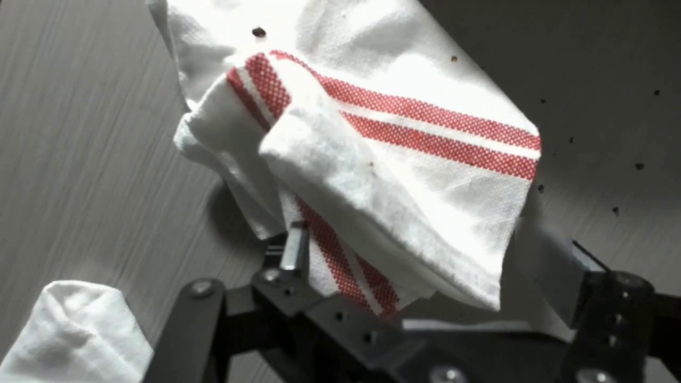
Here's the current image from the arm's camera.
Operator: Not the pixel distance, the real one: how far is the spot at pixel (621, 329) from the spot at pixel (515, 30)? A rough figure will do. Write numbers in words.
Robot: One hundred seventy-six millimetres
Operator: the spot at pixel (183, 81) vs the spot at pixel (621, 329), which is further away
Robot: The spot at pixel (183, 81)
Operator: which is deeper the spot at pixel (369, 109) or the spot at pixel (660, 300)
Robot: The spot at pixel (369, 109)
